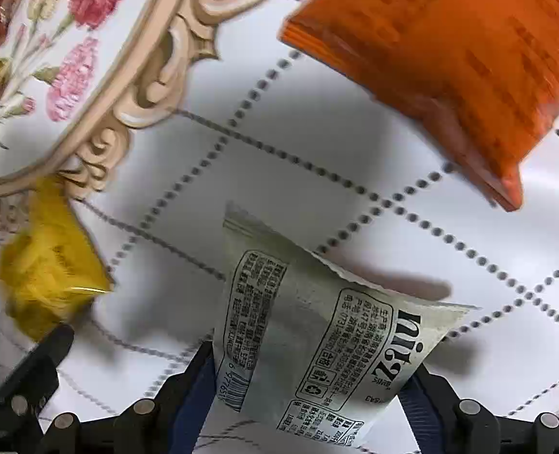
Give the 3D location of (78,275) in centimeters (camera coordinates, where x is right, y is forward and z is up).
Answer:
(-11.6, 14.3, -2.3)

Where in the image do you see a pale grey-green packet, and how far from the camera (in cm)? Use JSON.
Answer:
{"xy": [307, 328], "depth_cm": 9.2}

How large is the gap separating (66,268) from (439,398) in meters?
0.189

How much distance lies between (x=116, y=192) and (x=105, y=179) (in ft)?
0.038

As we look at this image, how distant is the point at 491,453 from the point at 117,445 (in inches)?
3.69

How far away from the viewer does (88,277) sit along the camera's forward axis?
0.474 feet

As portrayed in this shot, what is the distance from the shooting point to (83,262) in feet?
0.481

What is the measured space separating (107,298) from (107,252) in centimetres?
2.8

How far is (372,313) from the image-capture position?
0.286ft

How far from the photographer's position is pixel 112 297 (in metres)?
0.145

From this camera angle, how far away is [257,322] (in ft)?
0.317

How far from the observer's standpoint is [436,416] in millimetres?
64

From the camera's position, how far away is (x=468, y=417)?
5.7 centimetres

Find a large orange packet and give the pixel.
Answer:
[476, 52]

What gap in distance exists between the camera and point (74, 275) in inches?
5.57

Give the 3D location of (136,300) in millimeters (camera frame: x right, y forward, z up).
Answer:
(-76, 144, -36)
